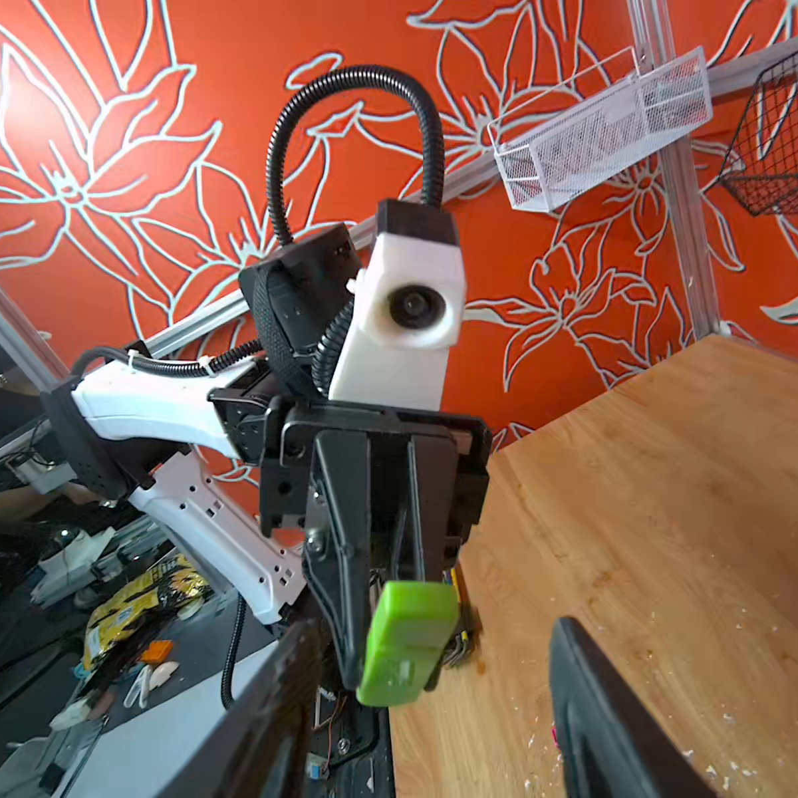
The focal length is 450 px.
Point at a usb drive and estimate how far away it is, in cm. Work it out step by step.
Location: (409, 642)
Edges: (367, 631), (443, 657)
Apparent span = √((443 - 367)² + (657 - 631)²) = 80 px
Real span ≈ 2.1 cm
Distance from the camera = focal length · real span / apparent span = 450 · 2.1 / 80 = 11.8 cm
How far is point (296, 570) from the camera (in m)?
0.504
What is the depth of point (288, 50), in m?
0.606
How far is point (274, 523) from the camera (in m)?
0.218
